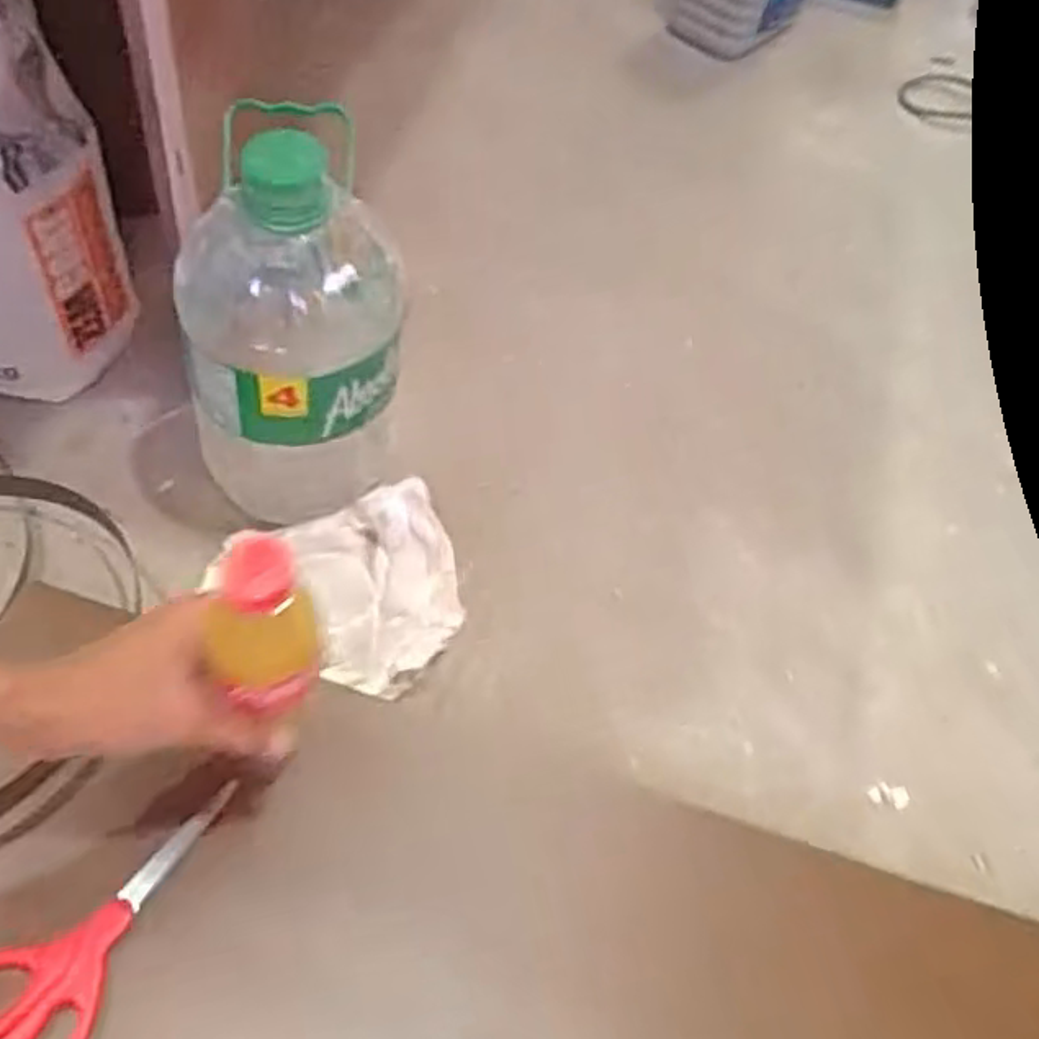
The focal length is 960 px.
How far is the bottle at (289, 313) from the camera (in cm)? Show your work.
Opposite edges: (252, 100), (326, 516)
Actual size ≈ 28.7 cm
Size in the image = √((326 − 252)² + (516 − 100)²) = 423 px
Distance from the camera = focal length × actual size / size in the image = 960 × 28.7 / 423 = 65.1 cm
